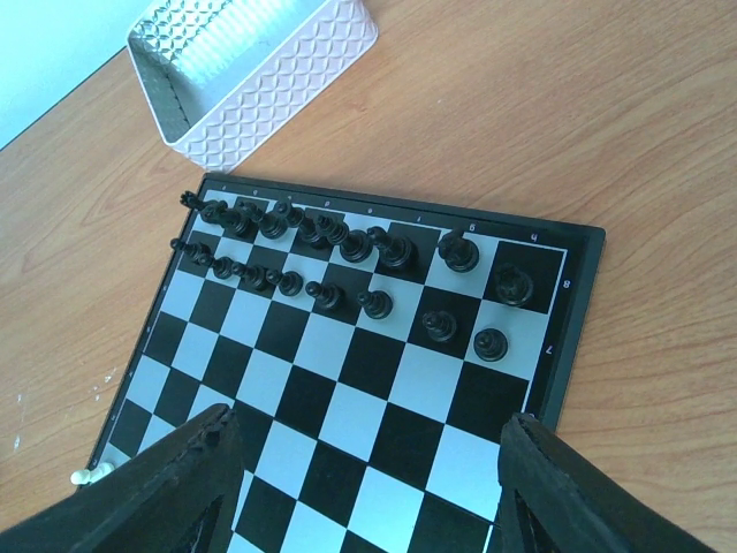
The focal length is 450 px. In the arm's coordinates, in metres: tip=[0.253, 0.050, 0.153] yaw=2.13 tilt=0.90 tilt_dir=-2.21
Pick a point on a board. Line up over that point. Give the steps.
Board: pixel (372, 421)
Spot straight below the gripper: (503, 429)
Gap right in the picture ≈ -0.063 m
Gap up in the picture ≈ 0.004 m
Picture right, in the arm's axes = (cos(yaw), sin(yaw)) = (cos(2.13), sin(2.13)) = (-0.531, 0.848)
Picture up, in the arm's axes = (-sin(yaw), cos(yaw)) = (-0.848, -0.531)
Move = gap right · picture right + gap up · picture up = -0.063 · (-0.531, 0.848) + 0.004 · (-0.848, -0.531) = (0.030, -0.056) m
Target = tip + move = (0.253, 0.050) + (0.030, -0.056) = (0.283, -0.006) m
Length of the move = √(0.030² + (-0.056)²) = 0.064 m
Lined up before the move (within 0.02 m)? 0.064 ≥ 0.02, so no
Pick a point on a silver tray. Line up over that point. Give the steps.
Silver tray: pixel (228, 68)
Spot straight below the gripper: (503, 429)
Gap right in the picture ≈ -0.207 m
Gap up in the picture ≈ 0.304 m
Picture right, in the arm's axes = (cos(yaw), sin(yaw)) = (cos(2.13), sin(2.13)) = (-0.531, 0.848)
Picture up, in the arm's axes = (-sin(yaw), cos(yaw)) = (-0.848, -0.531)
Move = gap right · picture right + gap up · picture up = -0.207 · (-0.531, 0.848) + 0.304 · (-0.848, -0.531) = (-0.148, -0.337) m
Target = tip + move = (0.253, 0.050) + (-0.148, -0.337) = (0.105, -0.287) m
Length of the move = √((-0.148)² + (-0.337)²) = 0.368 m
Lined up before the move (within 0.02 m)? 0.368 ≥ 0.02, so no
